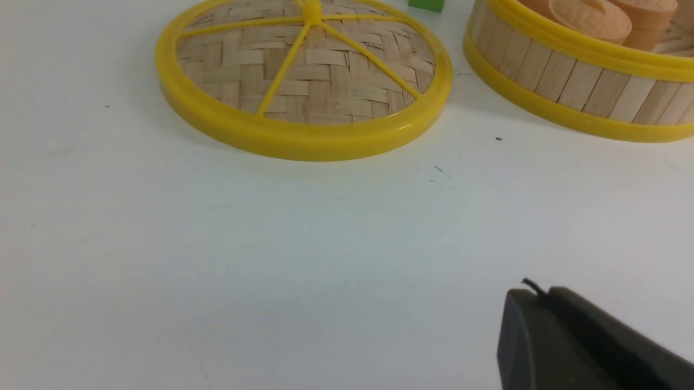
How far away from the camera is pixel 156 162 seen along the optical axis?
0.312m

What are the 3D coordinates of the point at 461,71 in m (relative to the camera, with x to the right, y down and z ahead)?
(0.099, -0.115, 0.436)

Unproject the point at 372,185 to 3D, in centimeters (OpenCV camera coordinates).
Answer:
(1.5, -1.0, 32.2)

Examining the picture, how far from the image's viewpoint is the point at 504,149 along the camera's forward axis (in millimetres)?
368

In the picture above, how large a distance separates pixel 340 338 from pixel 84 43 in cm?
32.7

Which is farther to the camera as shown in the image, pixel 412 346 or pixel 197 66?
pixel 197 66

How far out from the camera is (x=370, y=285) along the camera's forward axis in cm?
26.6

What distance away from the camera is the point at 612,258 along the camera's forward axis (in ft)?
0.990

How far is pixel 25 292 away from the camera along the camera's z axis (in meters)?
0.239

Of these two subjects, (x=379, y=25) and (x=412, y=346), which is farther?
(x=379, y=25)

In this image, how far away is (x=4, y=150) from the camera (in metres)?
0.304

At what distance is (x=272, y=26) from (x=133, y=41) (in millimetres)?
134

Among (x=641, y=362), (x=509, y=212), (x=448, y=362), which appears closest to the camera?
(x=641, y=362)

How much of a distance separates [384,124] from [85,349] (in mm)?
215

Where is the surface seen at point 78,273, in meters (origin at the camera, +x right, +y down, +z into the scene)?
(-0.138, 0.037, 0.250)

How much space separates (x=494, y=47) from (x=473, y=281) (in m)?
0.217

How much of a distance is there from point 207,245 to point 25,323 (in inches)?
3.55

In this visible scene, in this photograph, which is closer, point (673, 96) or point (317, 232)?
point (317, 232)

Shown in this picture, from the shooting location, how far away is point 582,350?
9.0cm

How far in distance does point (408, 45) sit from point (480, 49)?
0.076 metres

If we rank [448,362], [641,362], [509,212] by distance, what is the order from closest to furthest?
[641,362], [448,362], [509,212]

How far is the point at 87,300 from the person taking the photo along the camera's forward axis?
0.787ft

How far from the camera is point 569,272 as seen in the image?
11.41 inches
